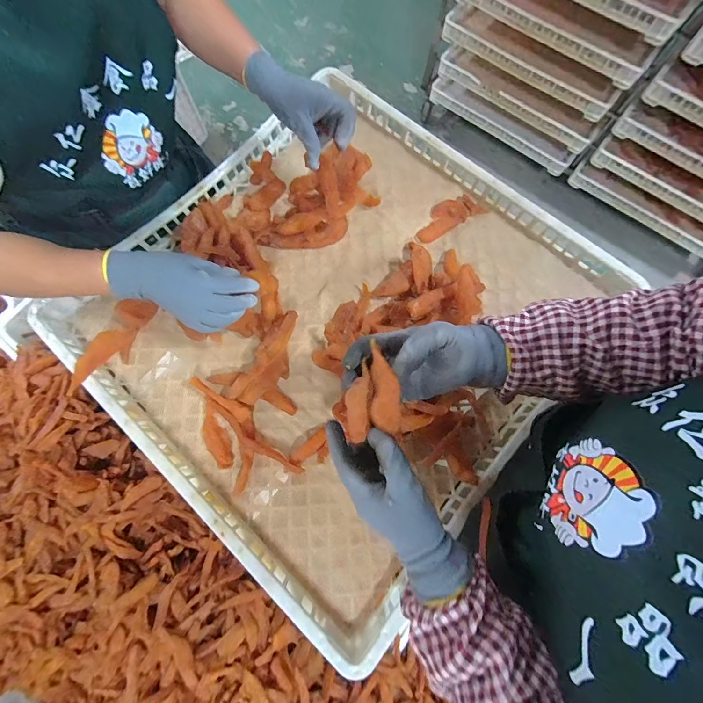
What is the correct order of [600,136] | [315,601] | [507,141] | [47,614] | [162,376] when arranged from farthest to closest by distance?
[507,141], [600,136], [47,614], [162,376], [315,601]

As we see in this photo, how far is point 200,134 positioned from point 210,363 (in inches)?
51.87

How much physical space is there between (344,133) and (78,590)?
3.959ft

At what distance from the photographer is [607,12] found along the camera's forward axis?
78.5 centimetres

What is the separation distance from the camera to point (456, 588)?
0.281m

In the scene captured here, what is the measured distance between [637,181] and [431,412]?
3.869ft

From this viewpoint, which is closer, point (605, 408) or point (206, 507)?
point (605, 408)

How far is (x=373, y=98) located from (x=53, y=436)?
41.14 inches

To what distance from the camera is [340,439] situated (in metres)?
0.348

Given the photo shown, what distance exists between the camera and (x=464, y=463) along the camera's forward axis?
47.0 cm

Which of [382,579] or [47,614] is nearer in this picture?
[382,579]

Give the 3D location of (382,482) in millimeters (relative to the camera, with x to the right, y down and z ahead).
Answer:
(29, 125, 322)

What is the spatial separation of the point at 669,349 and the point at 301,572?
1.524 feet

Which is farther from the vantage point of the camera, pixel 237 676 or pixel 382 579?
pixel 237 676

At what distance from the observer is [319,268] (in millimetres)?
567

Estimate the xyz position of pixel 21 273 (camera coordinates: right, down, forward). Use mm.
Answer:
(-377, -89, 371)

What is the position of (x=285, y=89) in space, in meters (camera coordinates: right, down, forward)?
(-0.089, -0.351, 0.441)

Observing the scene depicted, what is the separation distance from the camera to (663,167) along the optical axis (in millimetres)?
986

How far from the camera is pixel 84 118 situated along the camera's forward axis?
359mm

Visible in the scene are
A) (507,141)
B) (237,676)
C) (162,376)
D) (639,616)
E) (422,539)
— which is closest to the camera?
(639,616)

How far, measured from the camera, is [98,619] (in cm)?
78.7

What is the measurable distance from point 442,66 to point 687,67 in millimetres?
714

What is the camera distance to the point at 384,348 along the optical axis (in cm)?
36.7
